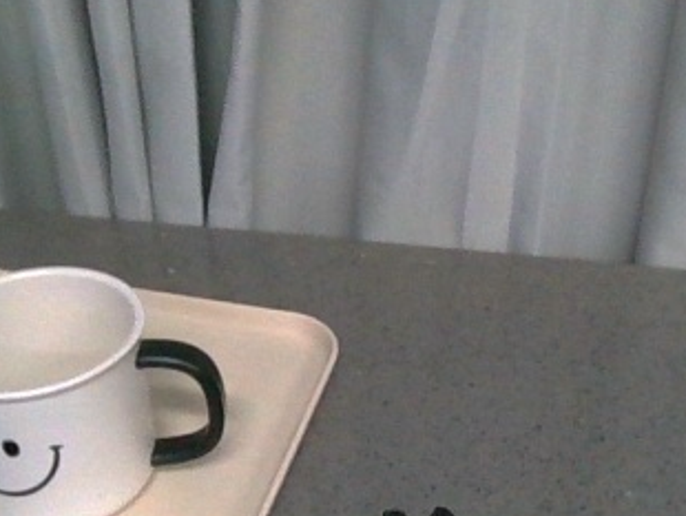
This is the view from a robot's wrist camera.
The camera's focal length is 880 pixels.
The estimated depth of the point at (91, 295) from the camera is 41.3 centimeters.
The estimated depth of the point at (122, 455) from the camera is 38.4 centimeters.
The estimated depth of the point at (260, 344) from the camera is 51.9 centimeters.
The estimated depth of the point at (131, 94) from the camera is 60.6 centimeters.
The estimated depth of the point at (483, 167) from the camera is 57.2 centimeters.
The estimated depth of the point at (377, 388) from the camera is 48.5 centimeters.
